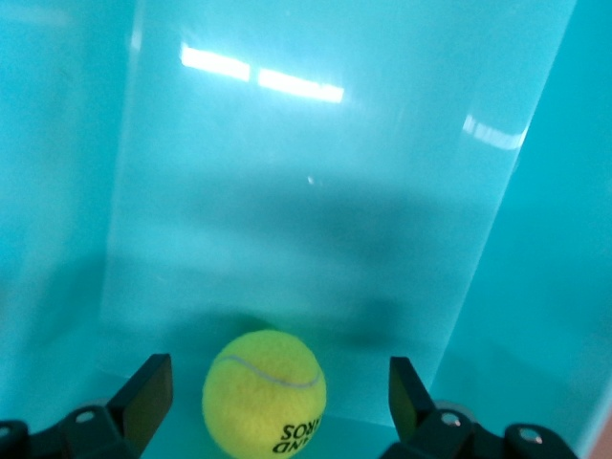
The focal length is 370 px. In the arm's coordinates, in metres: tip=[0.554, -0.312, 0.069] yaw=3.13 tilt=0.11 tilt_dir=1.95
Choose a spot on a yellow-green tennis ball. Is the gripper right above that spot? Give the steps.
Yellow-green tennis ball: pixel (266, 392)
Going straight down, the gripper lands at: (285, 303)
Offset right in the image: about -0.010 m
Offset up in the image: about -0.024 m
Image right, in the arm's axes = (cos(yaw), sin(yaw)) = (cos(3.13), sin(3.13)) = (-1.000, 0.012)
Image up, in the arm's axes = (-sin(yaw), cos(yaw)) = (-0.012, -1.000)
Move = offset right * image right + offset up * image up = -0.010 * (-1.000, 0.012) + (-0.024) * (-0.012, -1.000) = (0.010, 0.024) m
Target = tip + move = (0.554, -0.312) + (0.010, 0.024) = (0.564, -0.288) m
Length of the move = sqrt(0.010^2 + 0.024^2) = 0.026 m
Lined up (within 0.02 m)? 0.026 >= 0.02, so no
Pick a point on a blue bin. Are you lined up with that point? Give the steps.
Blue bin: pixel (535, 239)
Going straight down, the gripper lands at: (285, 303)
Offset right in the image: about 0.133 m
Offset up in the image: about 0.047 m
Image right, in the arm's axes = (cos(yaw), sin(yaw)) = (cos(3.13), sin(3.13)) = (-1.000, 0.012)
Image up, in the arm's axes = (-sin(yaw), cos(yaw)) = (-0.012, -1.000)
Move = offset right * image right + offset up * image up = 0.133 * (-1.000, 0.012) + 0.047 * (-0.012, -1.000) = (-0.134, -0.045) m
Target = tip + move = (0.554, -0.312) + (-0.134, -0.045) = (0.420, -0.357) m
Length of the move = sqrt((-0.134)^2 + (-0.045)^2) = 0.141 m
Lined up (within 0.02 m)? 0.141 >= 0.02, so no
